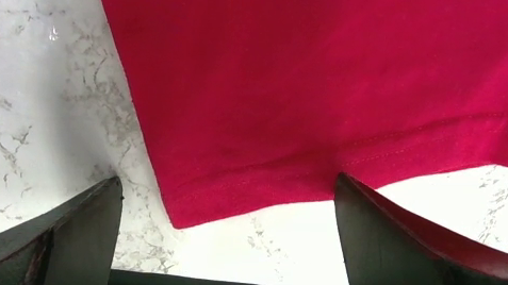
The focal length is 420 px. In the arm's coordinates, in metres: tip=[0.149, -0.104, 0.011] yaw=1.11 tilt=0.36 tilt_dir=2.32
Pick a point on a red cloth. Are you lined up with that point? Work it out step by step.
Red cloth: pixel (313, 28)
Where the gripper would land: (224, 181)
Gap right in the picture ≈ 0.028 m
Gap up in the picture ≈ 0.056 m
Picture right, in the arm's axes = (cos(yaw), sin(yaw)) = (cos(1.11), sin(1.11)) = (0.445, 0.896)
Picture up, in the arm's axes = (-sin(yaw), cos(yaw)) = (-0.896, 0.445)
Move = gap right × picture right + gap up × picture up = 0.028 × (0.445, 0.896) + 0.056 × (-0.896, 0.445) = (-0.038, 0.050) m
Target = tip + move = (0.149, -0.104) + (-0.038, 0.050) = (0.111, -0.054) m
Distance to move = √((-0.038)² + 0.050²) = 0.063 m
Lined up (within 0.02 m)? 0.063 ≥ 0.02, so no
